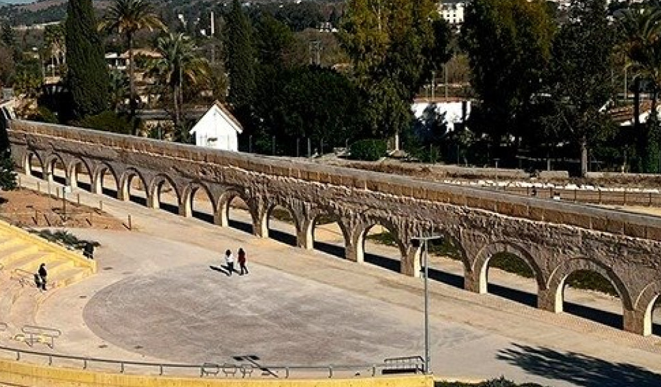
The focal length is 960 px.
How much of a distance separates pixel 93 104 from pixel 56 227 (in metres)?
23.0

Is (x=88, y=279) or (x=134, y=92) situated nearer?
(x=88, y=279)

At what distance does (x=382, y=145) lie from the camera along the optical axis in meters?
70.4

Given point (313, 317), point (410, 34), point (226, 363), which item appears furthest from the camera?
point (410, 34)

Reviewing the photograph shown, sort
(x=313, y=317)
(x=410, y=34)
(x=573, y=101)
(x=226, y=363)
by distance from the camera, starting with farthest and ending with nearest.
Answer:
(x=410, y=34)
(x=573, y=101)
(x=313, y=317)
(x=226, y=363)

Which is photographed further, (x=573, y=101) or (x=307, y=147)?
(x=307, y=147)

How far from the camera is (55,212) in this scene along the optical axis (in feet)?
178

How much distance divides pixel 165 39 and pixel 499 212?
40.4 metres

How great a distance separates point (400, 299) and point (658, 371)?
1127cm

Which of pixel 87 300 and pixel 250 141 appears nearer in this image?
pixel 87 300

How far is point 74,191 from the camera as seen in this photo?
63.3m

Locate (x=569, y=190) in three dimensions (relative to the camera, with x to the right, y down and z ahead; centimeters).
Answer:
(1386, -17, 5654)

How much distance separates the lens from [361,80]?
232 ft

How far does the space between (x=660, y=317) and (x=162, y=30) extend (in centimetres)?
5051

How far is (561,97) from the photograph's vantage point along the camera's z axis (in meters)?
59.5

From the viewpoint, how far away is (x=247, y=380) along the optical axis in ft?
83.3

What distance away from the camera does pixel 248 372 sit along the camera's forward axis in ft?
94.1

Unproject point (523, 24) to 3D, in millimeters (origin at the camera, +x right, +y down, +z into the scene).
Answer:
(12784, -11195, 64683)

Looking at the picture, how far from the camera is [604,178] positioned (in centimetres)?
5984

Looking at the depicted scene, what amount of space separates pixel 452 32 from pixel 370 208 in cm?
3306

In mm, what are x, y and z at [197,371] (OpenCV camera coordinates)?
(-4043, 5409, 29171)

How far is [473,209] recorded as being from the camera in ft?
129

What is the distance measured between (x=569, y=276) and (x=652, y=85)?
2569cm
